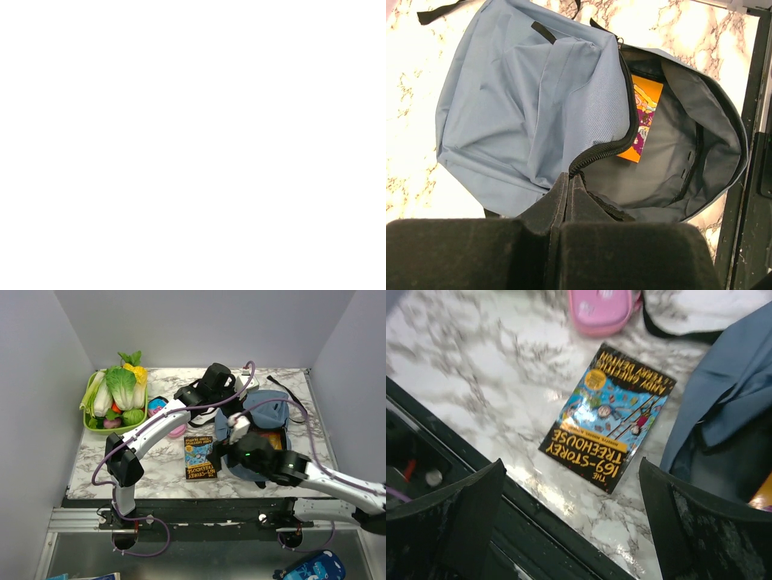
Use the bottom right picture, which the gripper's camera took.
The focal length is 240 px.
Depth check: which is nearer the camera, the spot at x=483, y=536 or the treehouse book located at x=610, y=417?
The spot at x=483, y=536 is in front.
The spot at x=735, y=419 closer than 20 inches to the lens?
yes
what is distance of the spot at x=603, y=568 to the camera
Estimated at 13.4 inches.
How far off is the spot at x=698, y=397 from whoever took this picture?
Approximately 11.8 inches.
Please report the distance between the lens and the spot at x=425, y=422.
17.5 inches.
